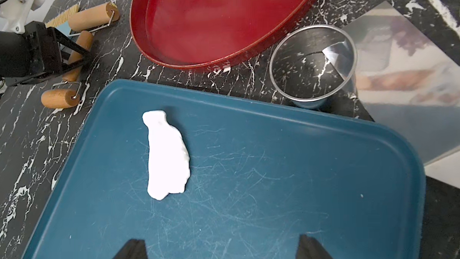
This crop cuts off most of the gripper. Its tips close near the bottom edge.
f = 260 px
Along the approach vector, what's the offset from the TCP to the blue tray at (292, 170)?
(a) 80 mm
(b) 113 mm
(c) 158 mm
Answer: (b)
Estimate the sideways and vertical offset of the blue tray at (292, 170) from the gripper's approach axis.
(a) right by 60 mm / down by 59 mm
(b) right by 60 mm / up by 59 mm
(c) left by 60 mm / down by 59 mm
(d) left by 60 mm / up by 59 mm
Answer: (a)
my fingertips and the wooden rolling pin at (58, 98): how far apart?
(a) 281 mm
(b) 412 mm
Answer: (b)
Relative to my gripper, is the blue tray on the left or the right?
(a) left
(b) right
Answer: (b)
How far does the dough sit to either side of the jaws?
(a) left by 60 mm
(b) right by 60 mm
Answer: (a)
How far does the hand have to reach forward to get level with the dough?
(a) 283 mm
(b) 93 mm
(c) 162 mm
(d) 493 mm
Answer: (c)
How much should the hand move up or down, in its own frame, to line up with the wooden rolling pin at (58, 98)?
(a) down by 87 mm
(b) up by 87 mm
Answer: (a)
